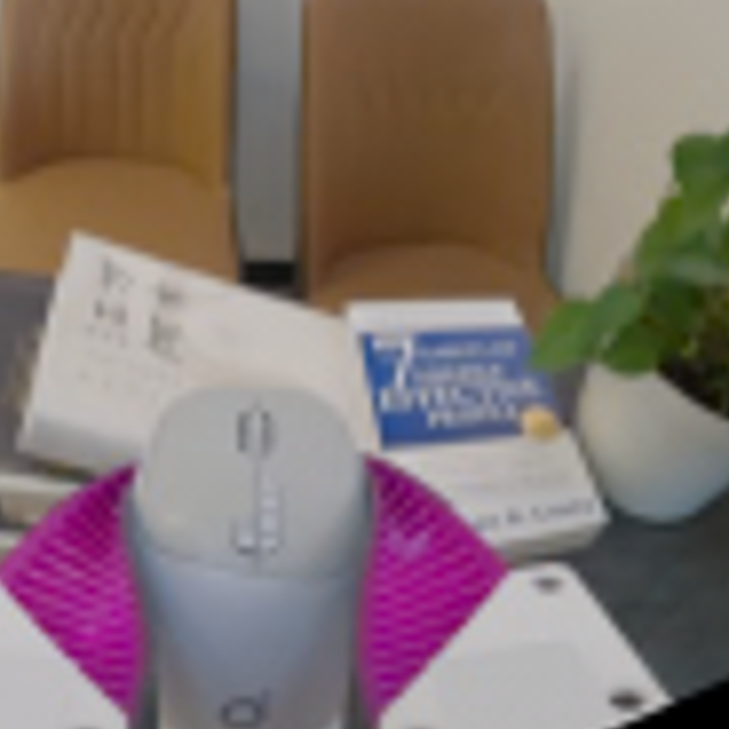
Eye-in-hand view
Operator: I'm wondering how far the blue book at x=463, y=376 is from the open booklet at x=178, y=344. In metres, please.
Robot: 0.207 m
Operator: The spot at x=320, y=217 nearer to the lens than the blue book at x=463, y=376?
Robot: no
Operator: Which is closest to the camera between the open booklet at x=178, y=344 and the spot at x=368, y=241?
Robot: the open booklet at x=178, y=344
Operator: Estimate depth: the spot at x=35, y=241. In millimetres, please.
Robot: 937 mm
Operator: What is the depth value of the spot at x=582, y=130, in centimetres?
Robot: 108.0 cm
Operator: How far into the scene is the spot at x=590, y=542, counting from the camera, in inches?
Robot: 17.7 in
